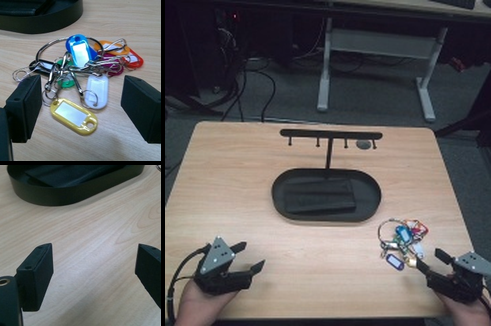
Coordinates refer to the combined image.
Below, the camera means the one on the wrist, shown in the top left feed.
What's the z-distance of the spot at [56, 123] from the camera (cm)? 13.2 cm.
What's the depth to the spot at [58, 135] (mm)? 124 mm.
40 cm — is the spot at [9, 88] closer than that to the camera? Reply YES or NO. YES.
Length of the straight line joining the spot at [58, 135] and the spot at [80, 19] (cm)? 21.1 cm.
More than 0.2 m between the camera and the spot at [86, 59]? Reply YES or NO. NO.
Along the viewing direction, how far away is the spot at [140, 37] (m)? 0.212 m.
